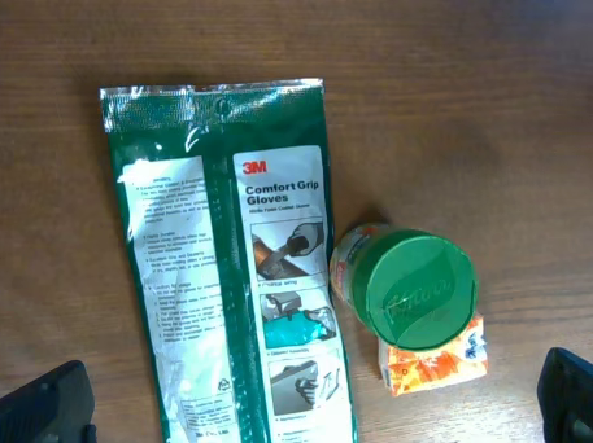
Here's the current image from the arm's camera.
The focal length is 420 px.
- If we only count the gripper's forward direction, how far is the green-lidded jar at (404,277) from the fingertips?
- 121 millimetres
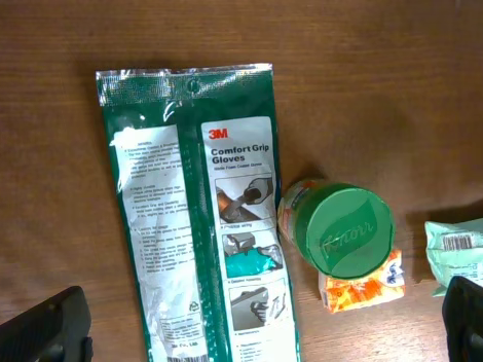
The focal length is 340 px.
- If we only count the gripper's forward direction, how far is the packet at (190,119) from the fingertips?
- 197 millimetres
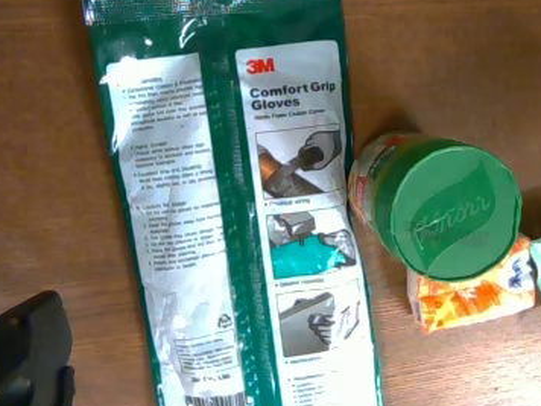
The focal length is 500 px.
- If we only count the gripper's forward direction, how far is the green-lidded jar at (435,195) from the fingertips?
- 121 millimetres
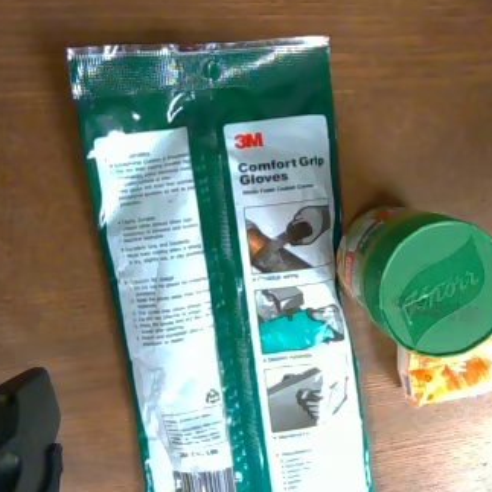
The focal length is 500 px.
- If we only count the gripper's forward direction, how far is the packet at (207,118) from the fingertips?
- 198 millimetres
